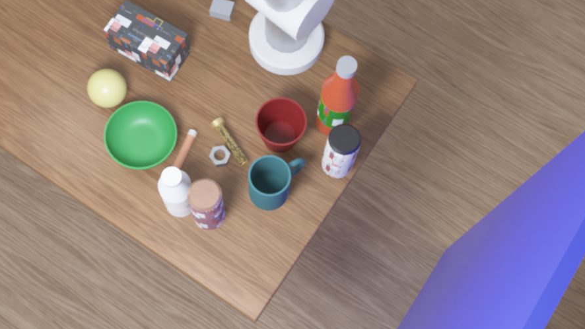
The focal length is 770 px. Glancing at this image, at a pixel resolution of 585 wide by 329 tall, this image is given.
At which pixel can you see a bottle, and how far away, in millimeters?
[338,96], 1205 millimeters

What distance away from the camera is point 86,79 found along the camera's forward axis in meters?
1.368

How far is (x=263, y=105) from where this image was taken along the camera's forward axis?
1.285m

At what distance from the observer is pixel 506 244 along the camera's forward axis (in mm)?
1279

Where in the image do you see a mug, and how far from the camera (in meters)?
(271,181), 1.321 meters

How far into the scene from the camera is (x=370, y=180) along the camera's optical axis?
2200 mm

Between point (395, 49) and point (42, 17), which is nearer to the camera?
point (42, 17)

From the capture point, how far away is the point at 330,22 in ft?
7.709

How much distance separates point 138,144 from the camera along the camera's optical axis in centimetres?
133.1

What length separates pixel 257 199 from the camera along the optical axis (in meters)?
1.258

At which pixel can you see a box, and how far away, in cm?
[148,40], 131.6 cm

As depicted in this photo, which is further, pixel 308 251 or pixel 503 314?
pixel 308 251

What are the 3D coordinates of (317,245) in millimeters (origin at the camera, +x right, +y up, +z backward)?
(71, -225, -2136)

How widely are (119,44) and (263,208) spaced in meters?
0.381

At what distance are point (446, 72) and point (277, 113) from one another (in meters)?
1.116

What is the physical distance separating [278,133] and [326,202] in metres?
0.148

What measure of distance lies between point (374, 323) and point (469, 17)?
0.988m

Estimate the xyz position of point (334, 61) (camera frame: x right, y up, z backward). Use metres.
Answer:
(0.076, 0.187, -1.400)

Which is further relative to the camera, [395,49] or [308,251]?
[395,49]

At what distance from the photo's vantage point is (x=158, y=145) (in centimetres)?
133.2

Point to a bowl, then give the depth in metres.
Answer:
[140, 135], 1.336 metres
